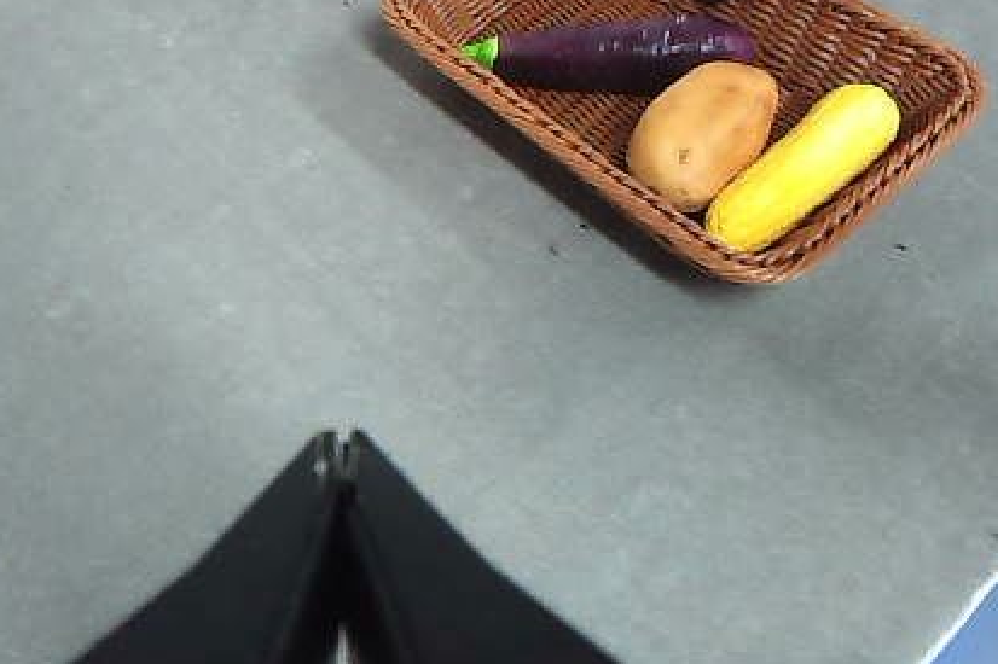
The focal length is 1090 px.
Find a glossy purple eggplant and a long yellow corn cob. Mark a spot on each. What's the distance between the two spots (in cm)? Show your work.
Glossy purple eggplant: pixel (624, 49), depth ≈ 62.8 cm
Long yellow corn cob: pixel (803, 165), depth ≈ 55.0 cm
Gap in the image plane ≈ 10.0 cm
Depth gap = 62.8 - 55.0 = 7.8 cm
Straight-line distance = sqrt(gap in the image plane^2 + depth gap^2) = sqrt(10.0^2 + 7.8^2) = 12.7 cm
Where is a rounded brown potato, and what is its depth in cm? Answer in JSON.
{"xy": [701, 136], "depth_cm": 56.7}
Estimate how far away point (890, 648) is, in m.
0.477
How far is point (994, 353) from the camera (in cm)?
55.1
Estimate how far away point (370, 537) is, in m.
0.101
